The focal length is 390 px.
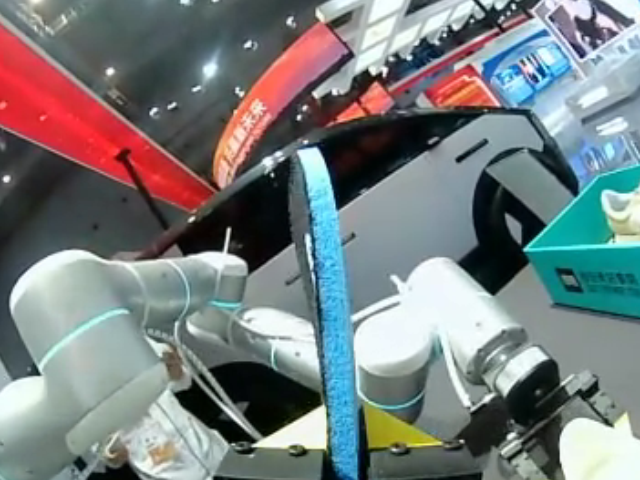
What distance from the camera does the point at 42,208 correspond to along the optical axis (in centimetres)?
541.3

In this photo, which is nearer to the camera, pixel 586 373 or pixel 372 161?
pixel 586 373

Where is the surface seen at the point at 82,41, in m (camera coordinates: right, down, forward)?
(-3.173, -2.676, 3.931)

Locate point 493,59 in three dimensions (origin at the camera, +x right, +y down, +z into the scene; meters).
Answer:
(3.055, -3.340, 5.966)

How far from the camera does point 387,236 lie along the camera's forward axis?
8.711 feet

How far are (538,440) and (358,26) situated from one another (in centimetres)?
718.2

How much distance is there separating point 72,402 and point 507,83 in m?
7.287

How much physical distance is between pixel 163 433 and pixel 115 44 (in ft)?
17.186

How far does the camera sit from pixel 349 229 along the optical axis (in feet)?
8.678

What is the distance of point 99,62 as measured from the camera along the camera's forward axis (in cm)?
441.8

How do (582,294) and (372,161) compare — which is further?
(372,161)

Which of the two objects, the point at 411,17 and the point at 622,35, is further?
the point at 411,17

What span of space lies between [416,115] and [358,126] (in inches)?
17.90

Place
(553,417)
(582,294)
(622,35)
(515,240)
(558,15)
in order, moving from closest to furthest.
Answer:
(553,417)
(582,294)
(515,240)
(622,35)
(558,15)

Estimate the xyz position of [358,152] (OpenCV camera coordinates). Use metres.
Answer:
(0.269, -0.632, 2.726)

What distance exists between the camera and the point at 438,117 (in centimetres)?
273.3

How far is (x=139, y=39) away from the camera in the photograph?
4.503 m

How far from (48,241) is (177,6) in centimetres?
425.6

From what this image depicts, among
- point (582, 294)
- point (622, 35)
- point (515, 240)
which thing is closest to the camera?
point (582, 294)

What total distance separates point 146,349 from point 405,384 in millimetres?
306

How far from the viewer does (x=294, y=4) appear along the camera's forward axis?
218.08 inches

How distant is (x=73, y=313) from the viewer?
31.6cm

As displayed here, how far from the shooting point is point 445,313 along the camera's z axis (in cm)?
46.5
